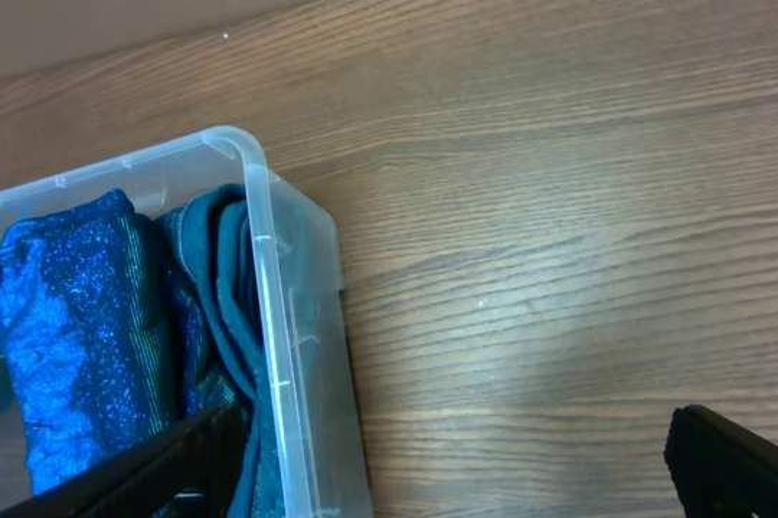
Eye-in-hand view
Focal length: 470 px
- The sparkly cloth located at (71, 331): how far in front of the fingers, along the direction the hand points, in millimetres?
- 155 millimetres
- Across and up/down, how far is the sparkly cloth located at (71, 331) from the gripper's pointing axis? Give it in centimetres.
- 22.6 centimetres to the left, 8.1 centimetres down
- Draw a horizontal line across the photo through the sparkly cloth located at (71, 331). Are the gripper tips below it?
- yes
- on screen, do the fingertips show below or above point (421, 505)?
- above
